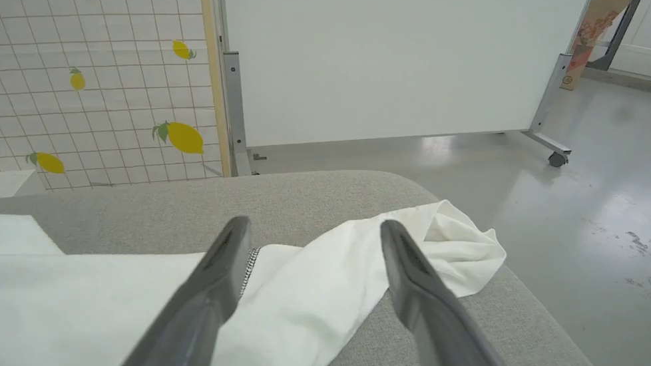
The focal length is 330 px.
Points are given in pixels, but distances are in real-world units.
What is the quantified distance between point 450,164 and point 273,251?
105.6 centimetres

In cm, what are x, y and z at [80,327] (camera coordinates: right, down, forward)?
(-14.7, 8.6, 17.8)

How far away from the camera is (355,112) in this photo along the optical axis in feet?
3.538

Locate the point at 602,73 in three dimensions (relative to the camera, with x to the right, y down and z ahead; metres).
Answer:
(1.919, -0.760, 2.347)

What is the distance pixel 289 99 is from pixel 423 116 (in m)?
0.468

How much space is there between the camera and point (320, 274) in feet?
0.805

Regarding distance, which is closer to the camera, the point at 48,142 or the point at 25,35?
the point at 25,35

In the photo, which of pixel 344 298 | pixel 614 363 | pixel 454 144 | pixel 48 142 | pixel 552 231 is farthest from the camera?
pixel 454 144

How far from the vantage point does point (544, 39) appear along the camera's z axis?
1.115 metres

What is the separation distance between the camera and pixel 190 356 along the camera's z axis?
0.205 ft

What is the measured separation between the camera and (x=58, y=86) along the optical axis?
668mm

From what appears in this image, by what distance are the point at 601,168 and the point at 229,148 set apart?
130.2cm

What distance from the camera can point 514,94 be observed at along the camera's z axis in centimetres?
120.3

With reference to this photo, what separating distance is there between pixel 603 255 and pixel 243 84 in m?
1.054

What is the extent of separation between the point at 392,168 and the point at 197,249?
0.949 meters

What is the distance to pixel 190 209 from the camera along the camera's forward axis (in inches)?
12.81

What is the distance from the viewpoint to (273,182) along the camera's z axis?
1.295 feet

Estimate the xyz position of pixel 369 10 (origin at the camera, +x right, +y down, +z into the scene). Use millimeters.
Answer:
(121, -474, 923)

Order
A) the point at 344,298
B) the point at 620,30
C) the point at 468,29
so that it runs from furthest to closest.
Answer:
the point at 620,30 > the point at 468,29 > the point at 344,298

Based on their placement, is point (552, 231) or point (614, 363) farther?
point (552, 231)

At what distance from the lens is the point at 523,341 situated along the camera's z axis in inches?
9.59

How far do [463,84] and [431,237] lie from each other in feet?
3.146

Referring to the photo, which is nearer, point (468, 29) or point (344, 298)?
point (344, 298)
